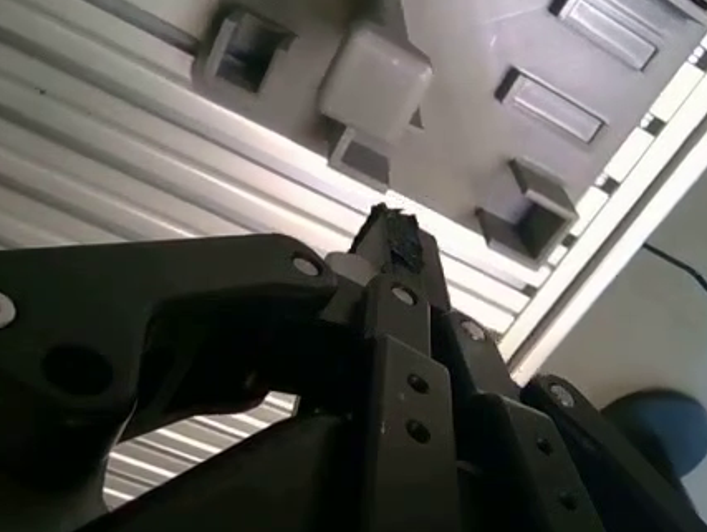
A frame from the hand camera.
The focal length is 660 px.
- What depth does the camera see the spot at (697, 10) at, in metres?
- about 0.291 metres
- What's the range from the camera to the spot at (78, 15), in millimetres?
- about 328 millimetres
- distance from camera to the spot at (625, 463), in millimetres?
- about 99 millimetres
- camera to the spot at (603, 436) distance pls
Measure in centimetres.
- about 10.5 centimetres
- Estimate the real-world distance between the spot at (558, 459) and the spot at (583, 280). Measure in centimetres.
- about 33.1 centimetres
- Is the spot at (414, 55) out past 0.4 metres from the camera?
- no
